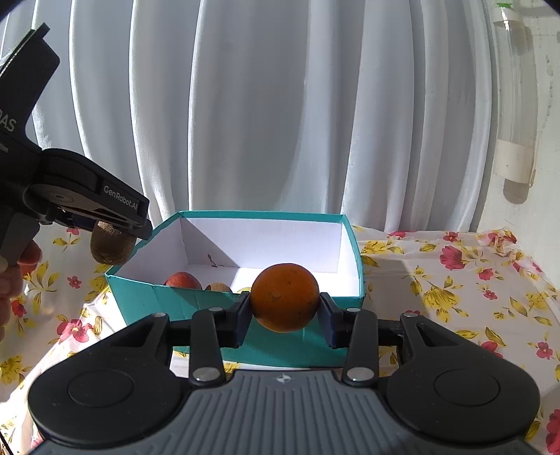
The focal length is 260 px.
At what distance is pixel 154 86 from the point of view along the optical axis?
41.4 cm

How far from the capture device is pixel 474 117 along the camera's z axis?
48.2 cm

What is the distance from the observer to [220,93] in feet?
1.466

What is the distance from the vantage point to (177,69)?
1.378 feet

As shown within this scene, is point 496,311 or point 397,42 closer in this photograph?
point 496,311

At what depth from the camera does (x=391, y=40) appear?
395mm

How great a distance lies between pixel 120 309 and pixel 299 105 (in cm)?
48.2

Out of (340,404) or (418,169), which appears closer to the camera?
(340,404)

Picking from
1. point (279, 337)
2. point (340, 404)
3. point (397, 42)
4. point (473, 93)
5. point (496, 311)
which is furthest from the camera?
point (473, 93)

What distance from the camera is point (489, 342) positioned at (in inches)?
10.43

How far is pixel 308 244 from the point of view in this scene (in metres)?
0.431

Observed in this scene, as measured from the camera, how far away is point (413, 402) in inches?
1.69

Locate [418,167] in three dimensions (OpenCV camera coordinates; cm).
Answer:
(31.1, -15.9, 53.3)

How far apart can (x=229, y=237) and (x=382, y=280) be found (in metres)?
0.274

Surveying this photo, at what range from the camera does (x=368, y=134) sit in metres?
0.500

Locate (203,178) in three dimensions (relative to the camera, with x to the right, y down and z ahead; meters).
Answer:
(-0.168, -0.120, 0.520)

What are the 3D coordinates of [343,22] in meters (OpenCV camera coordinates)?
(0.125, -0.442, 0.397)

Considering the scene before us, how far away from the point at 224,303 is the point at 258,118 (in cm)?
39.6

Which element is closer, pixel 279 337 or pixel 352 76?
pixel 279 337

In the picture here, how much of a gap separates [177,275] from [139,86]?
1.250 ft

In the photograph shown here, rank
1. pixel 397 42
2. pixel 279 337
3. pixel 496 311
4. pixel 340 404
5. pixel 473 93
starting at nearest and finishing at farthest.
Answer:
pixel 340 404, pixel 279 337, pixel 496 311, pixel 397 42, pixel 473 93

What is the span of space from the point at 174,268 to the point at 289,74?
43.5 cm

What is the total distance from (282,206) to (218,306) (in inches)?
15.03
